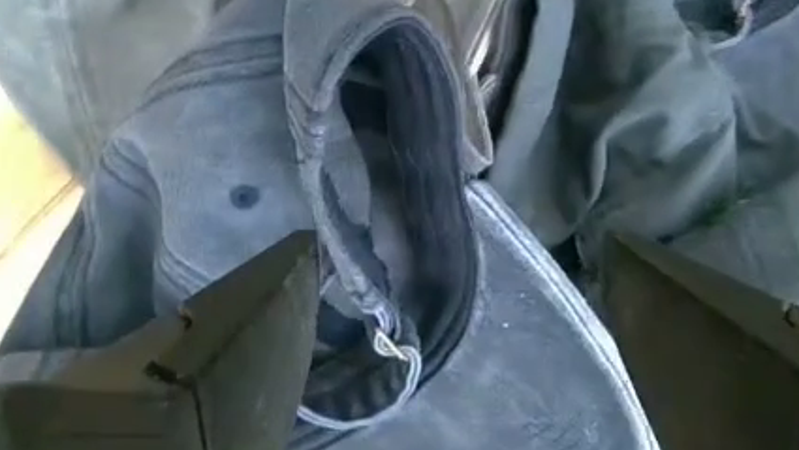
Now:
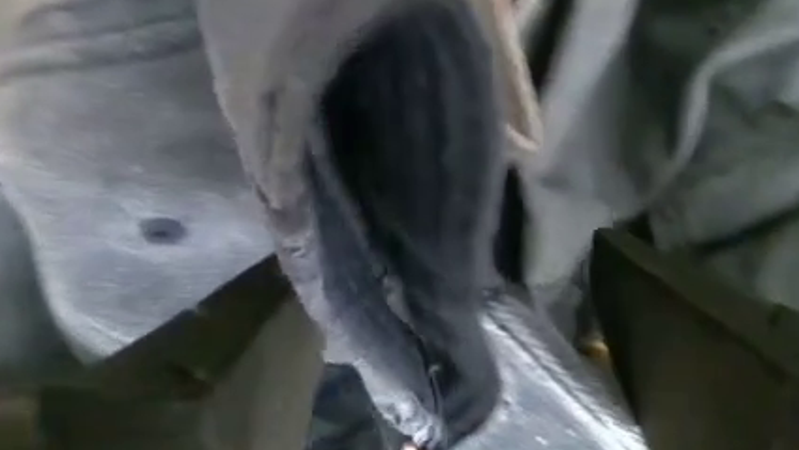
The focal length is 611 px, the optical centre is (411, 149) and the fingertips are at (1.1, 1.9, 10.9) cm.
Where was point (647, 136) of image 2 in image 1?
[570, 184]
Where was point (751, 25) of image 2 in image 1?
[629, 106]
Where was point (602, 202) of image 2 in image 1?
[543, 228]
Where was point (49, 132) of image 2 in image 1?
[184, 127]
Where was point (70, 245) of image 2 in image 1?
[183, 205]
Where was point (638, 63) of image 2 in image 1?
[564, 134]
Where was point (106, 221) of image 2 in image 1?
[209, 187]
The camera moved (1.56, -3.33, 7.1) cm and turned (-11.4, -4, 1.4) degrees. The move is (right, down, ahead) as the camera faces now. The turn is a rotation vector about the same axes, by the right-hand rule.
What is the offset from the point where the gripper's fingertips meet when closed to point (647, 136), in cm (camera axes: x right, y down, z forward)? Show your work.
Same point in image 1: (570, 184)
Lens distortion: small
Without the rotation = (570, 184) rotated by (11.4, 4, -1.4) degrees = (618, 57)
Disparity in y = 57 - 136 = -79 px
Pixels from centre = 57 - 149 = -92 px
Depth = (focal length * move down - pixels from centre * move ahead) / disparity = (611 * (-3.33) - (-92) * 7.1) / (-79) = (-2034.63 - (-653.2)) / (-79) = -1381.43 / (-79) = 17.5 cm
Right of the camera = (x - centre x) * depth / focal length = (647 - 411) * 17.5 / 611 = 6.8 cm
Down from the camera = (y - centre y) * depth / focal length = (136 - 149) * 17.5 / 611 = -0.4 cm
Offset = (right, down, depth) - fingertips = (6.8, -0.4, 17.5) - (1.1, 1.9, 10.9) = (5.7, -2.3, 6.6) cm
Would the fingertips close on that exact spot? no
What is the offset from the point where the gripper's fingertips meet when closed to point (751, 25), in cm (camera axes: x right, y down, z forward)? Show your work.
Same point in image 1: (629, 106)
Lens distortion: small
Without the rotation = (629, 106) rotated by (11.4, 4, -1.4) degrees = (685, -29)
Disparity in x = 685 - 751 = -66 px
Pixels from centre = 685 - 411 = 274 px
Depth = (focal length * move right - pixels from centre * move ahead) / disparity = (611 * 1.56 - 274 * 7.1) / (-66) = (953.16 - 1945.4) / (-66) = -992.24 / (-66) = 15.0 cm
Right of the camera = (x - centre x) * depth / focal length = (751 - 411) * 15.0 / 611 = 8.3 cm
Down from the camera = (y - centre y) * depth / focal length = (25 - 149) * 15.0 / 611 = -3.0 cm
Offset = (right, down, depth) - fingertips = (8.3, -3.0, 15.0) - (1.1, 1.9, 10.9) = (7.2, -4.9, 4.1) cm
Would the fingertips close on that exact spot? no
